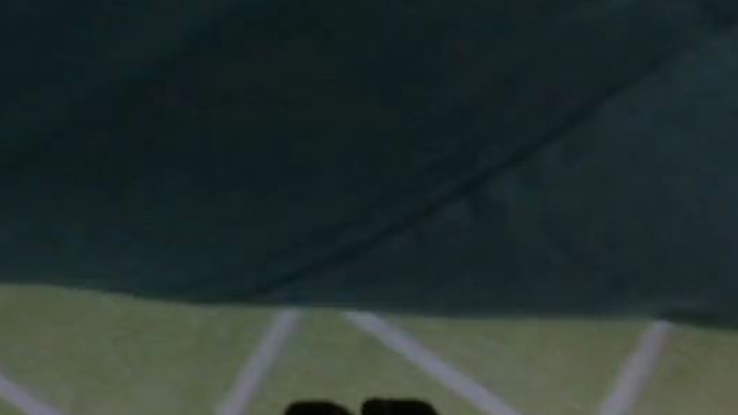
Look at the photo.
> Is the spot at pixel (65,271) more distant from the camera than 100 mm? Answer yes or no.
yes
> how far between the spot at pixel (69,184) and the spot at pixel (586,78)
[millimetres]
79 mm
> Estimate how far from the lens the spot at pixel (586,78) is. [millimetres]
188 mm
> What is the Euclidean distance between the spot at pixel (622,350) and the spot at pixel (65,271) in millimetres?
86 mm
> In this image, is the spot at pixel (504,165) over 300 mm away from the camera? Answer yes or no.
no
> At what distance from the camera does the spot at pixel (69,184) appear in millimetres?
193 mm
